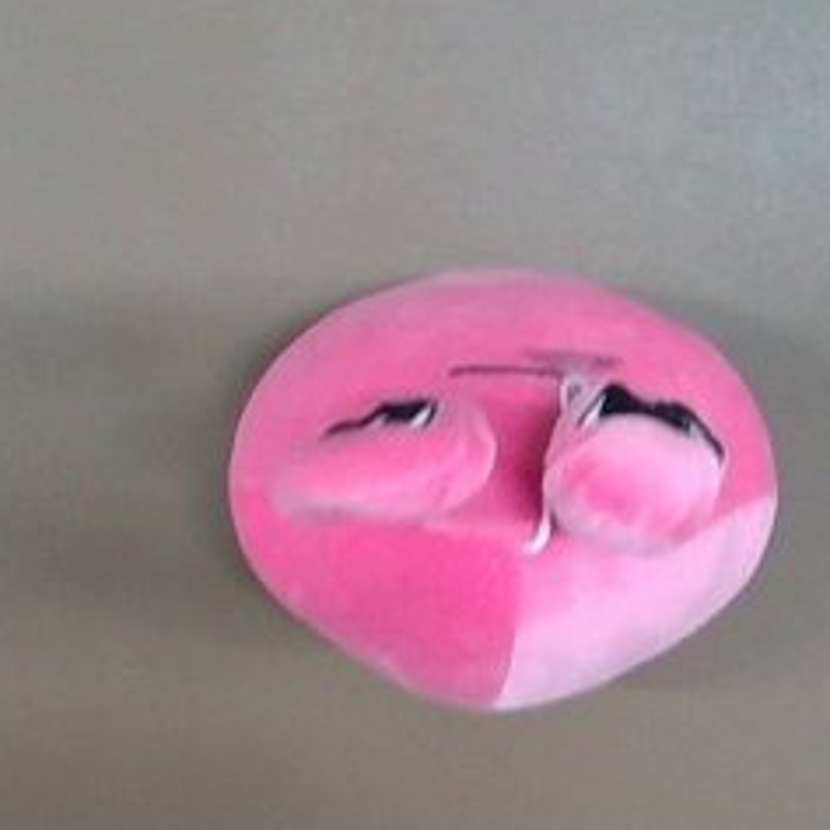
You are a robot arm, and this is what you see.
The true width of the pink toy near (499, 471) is 172 millimeters.
